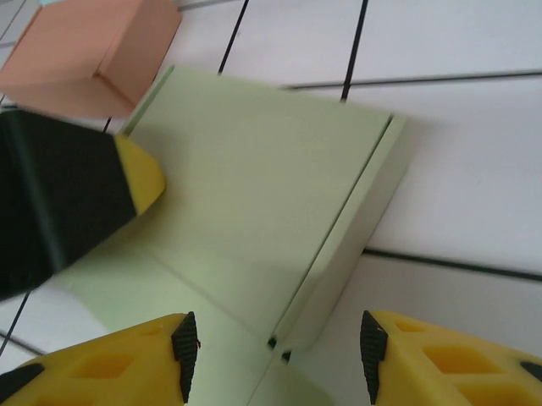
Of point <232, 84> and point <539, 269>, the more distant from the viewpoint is point <232, 84>.
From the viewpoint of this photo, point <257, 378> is 4.7 inches away.
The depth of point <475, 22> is 7.2 inches.
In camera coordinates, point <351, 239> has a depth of 5.4 inches.
